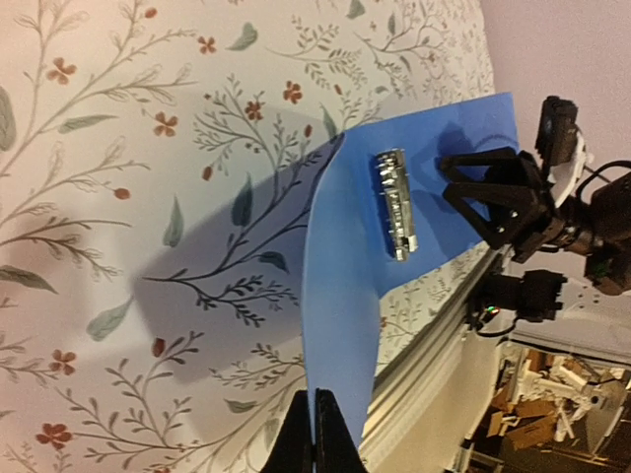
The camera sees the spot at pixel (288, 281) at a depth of 0.228 m.
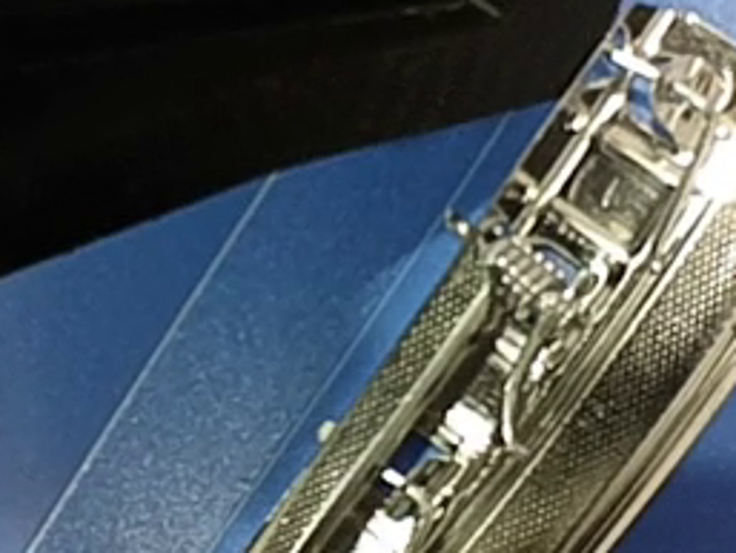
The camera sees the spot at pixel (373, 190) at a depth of 0.109 m.
